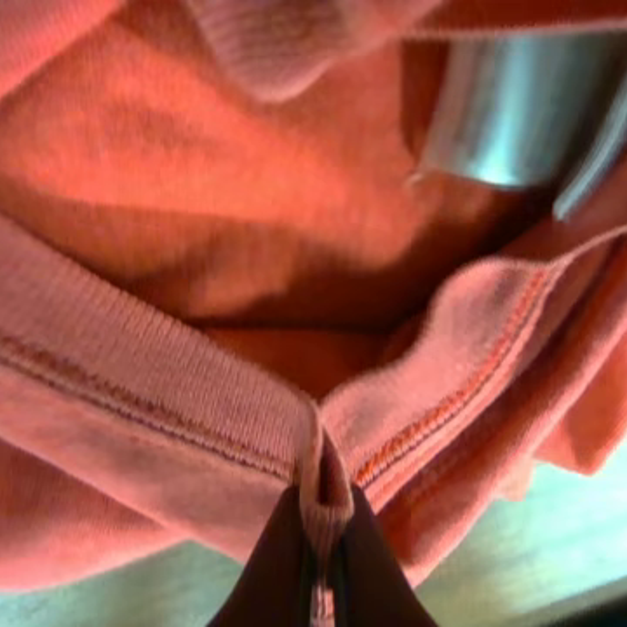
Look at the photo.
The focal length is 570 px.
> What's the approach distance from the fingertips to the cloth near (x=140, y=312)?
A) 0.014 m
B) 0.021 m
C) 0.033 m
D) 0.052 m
D
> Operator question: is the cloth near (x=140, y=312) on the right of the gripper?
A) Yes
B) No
B
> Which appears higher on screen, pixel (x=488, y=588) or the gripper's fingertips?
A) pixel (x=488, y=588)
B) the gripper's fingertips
B
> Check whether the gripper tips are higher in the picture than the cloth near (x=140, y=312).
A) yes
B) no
B
